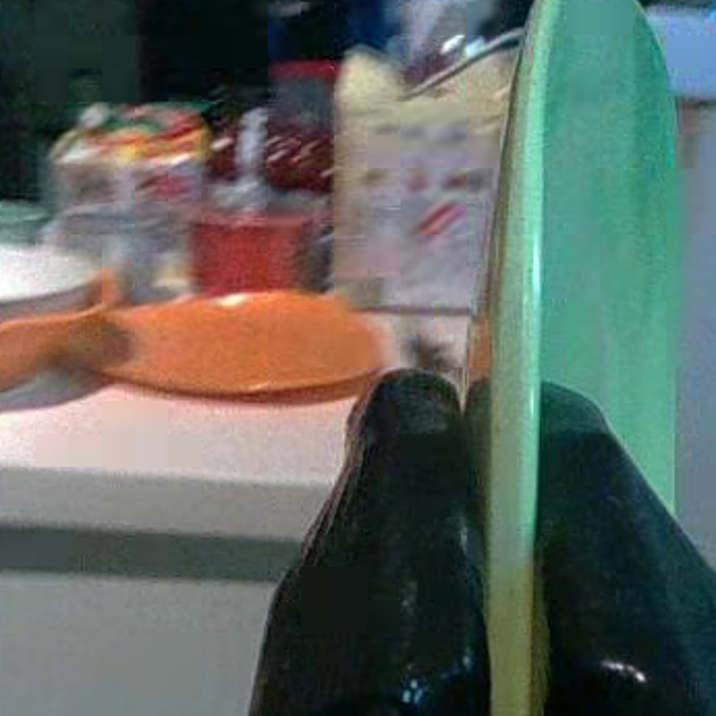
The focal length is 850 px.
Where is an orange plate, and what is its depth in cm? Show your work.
Position in the image: (328, 353)
Edge pixels: (79, 355), (373, 336)
Span in pixels = sqrt((373 - 79)^2 + (355 - 336)^2) = 295 px
Physical span ≈ 21.2 cm
Depth = focal length * physical span / span in pixels = 850 * 21.2 / 295 = 61.1 cm
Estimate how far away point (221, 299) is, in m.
0.724
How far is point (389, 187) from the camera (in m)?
0.748
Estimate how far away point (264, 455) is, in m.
0.448
